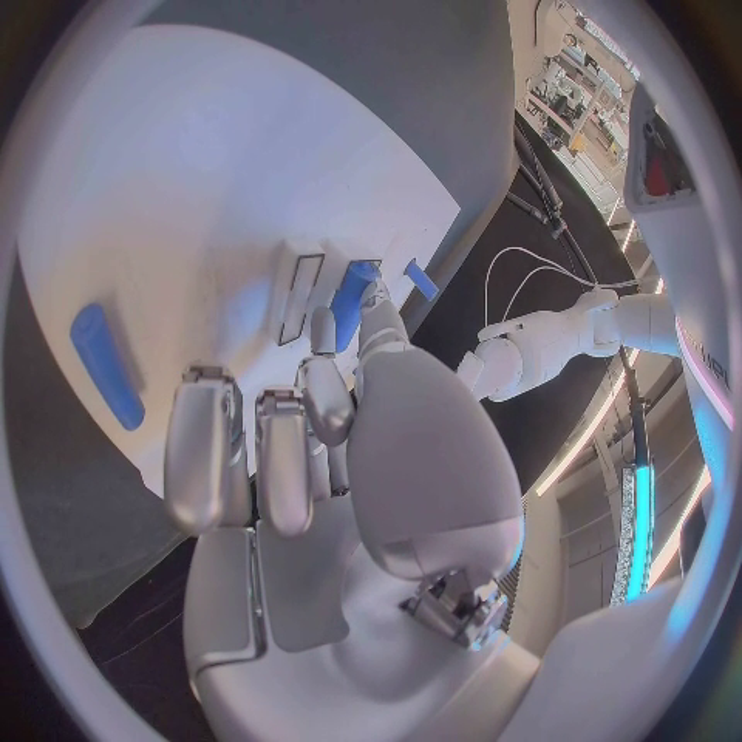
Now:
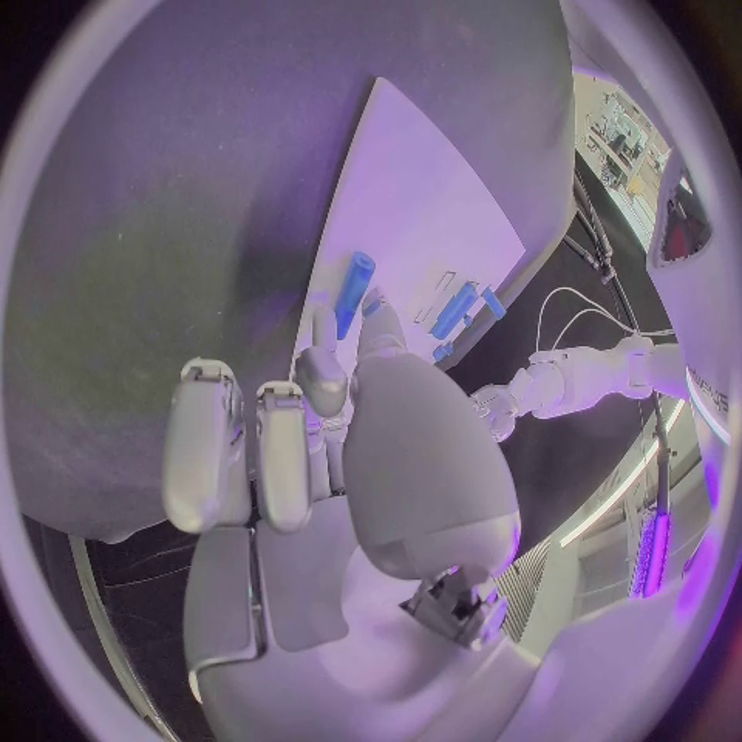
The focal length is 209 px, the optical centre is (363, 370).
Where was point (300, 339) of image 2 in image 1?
[110, 432]
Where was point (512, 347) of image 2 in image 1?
[460, 319]
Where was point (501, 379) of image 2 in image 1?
[452, 355]
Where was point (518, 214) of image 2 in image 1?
[440, 154]
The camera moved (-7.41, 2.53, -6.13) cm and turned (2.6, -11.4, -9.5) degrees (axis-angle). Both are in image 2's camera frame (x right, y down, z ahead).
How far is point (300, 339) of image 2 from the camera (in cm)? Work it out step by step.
Match in image 1: (110, 432)
Lens distortion: too large to triangulate
Depth ≈ 14.1 cm
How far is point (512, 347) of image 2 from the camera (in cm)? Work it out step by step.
Match in image 1: (460, 319)
Lens distortion: too large to triangulate
Depth ≈ 66.8 cm
